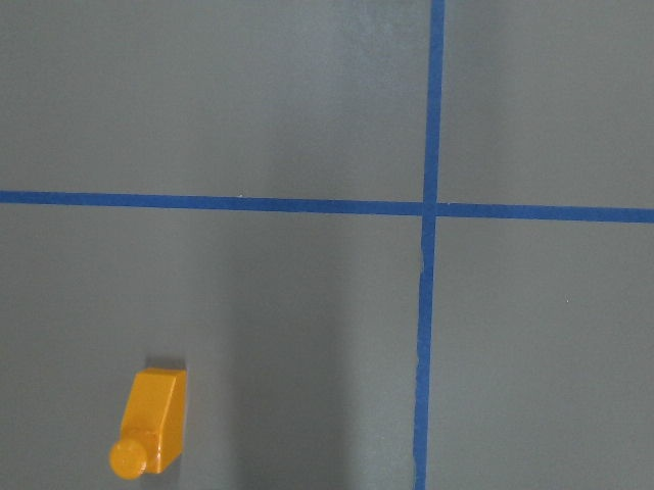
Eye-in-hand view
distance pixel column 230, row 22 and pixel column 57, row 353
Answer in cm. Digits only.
29.1
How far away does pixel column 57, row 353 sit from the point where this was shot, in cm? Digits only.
37.2
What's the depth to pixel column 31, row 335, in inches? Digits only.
14.7
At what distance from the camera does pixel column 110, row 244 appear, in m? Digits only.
0.369
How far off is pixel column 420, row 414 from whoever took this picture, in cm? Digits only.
34.5
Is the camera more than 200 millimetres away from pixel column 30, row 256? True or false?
True.
